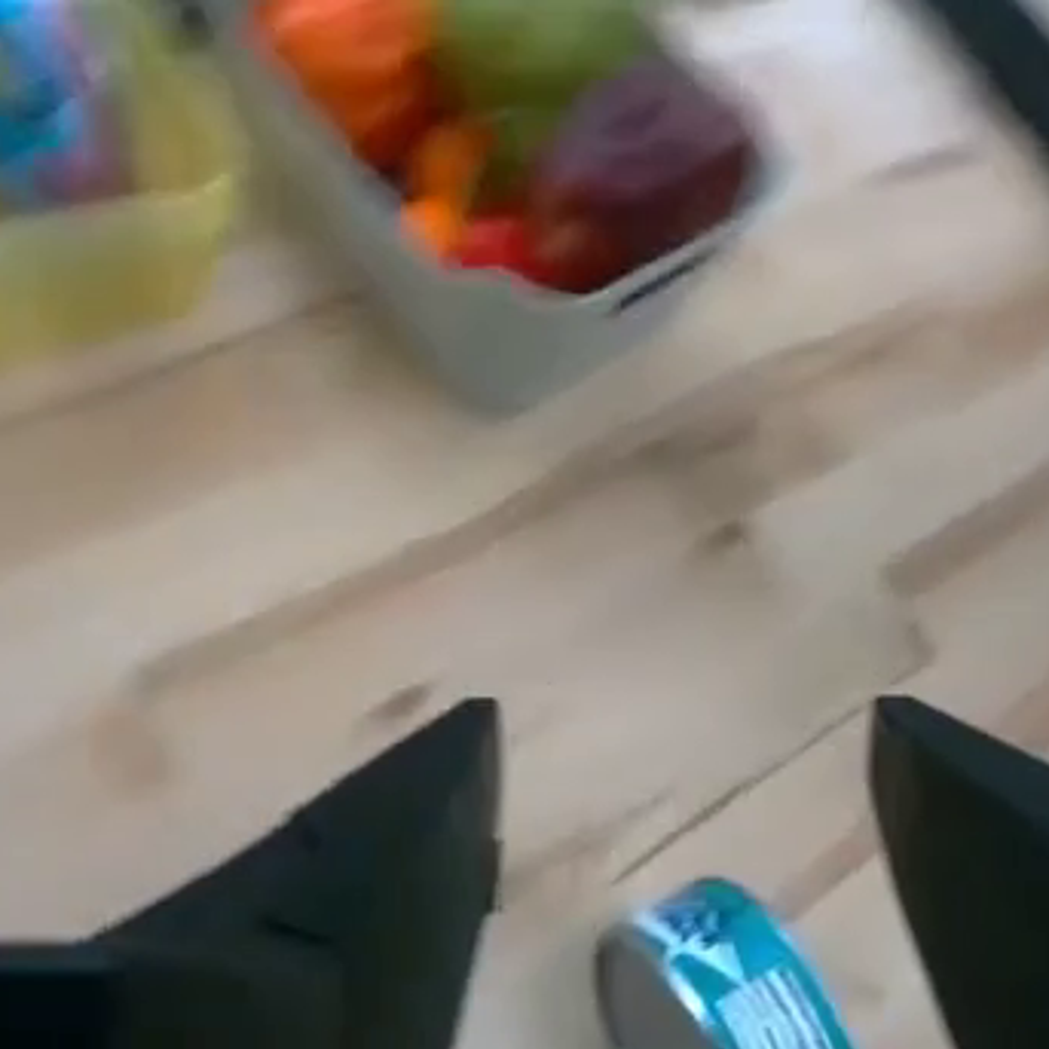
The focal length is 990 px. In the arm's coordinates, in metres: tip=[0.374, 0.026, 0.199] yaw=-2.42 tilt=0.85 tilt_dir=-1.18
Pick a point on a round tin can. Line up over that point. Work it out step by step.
Round tin can: pixel (723, 1019)
Where the gripper would land: (391, 920)
Offset right in the image ≈ 0.066 m
Offset up in the image ≈ -0.028 m
Image right, in the arm's axes = (cos(yaw), sin(yaw)) = (cos(-2.42), sin(-2.42)) = (-0.751, -0.661)
Image up, in the arm's axes = (-sin(yaw), cos(yaw)) = (0.661, -0.751)
Move = offset right × image right + offset up × image up = 0.066 × (-0.751, -0.661) + (-0.028) × (0.661, -0.751) = (-0.068, -0.023) m
Goal = tip + move = (0.374, 0.026) + (-0.068, -0.023) = (0.306, 0.003) m
Length of the move = √((-0.068)² + (-0.023)²) = 0.072 m
Lined up before moving (within 0.02 m)? 0.072 ≥ 0.02, so no
